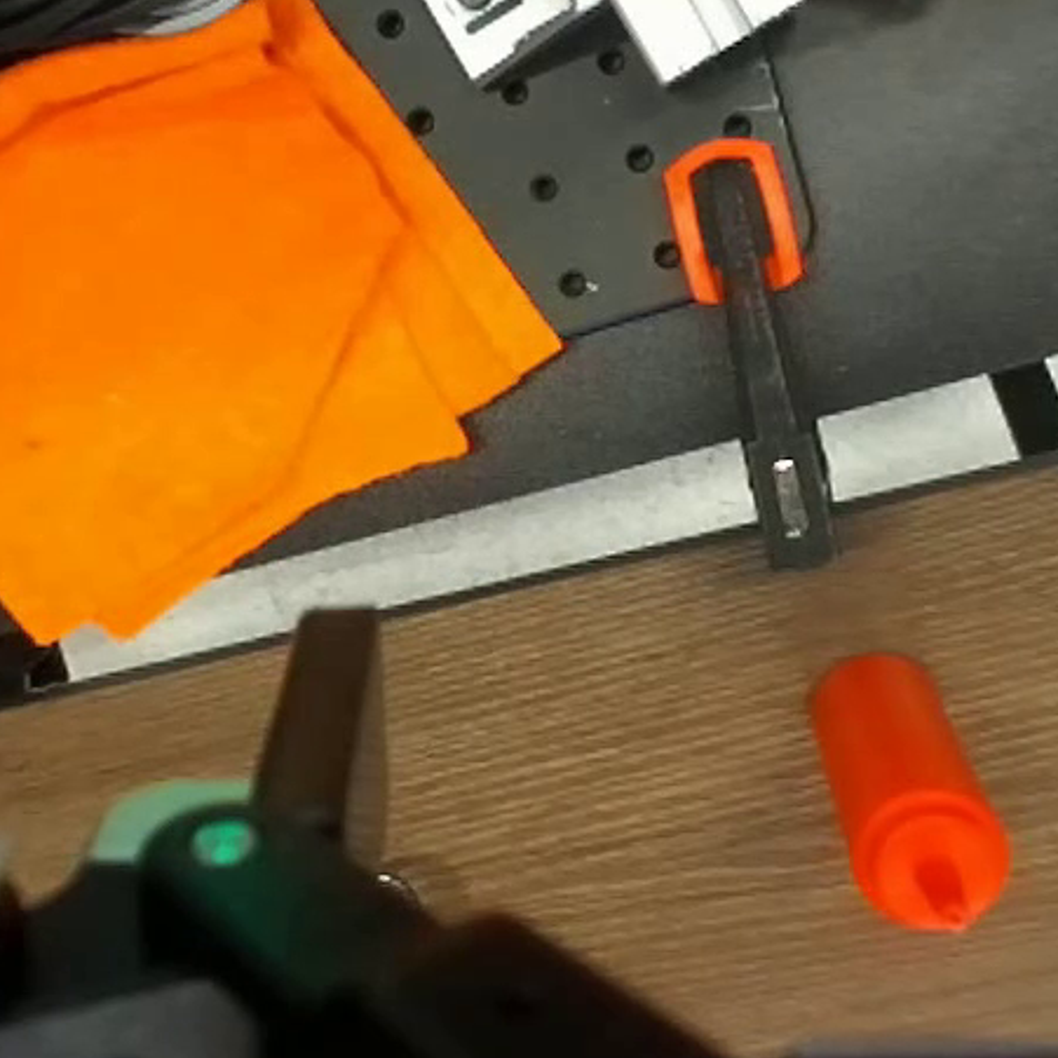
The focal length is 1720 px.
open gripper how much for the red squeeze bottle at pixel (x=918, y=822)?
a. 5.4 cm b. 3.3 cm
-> b. 3.3 cm
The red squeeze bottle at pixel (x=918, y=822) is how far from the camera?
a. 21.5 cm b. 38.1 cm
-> b. 38.1 cm
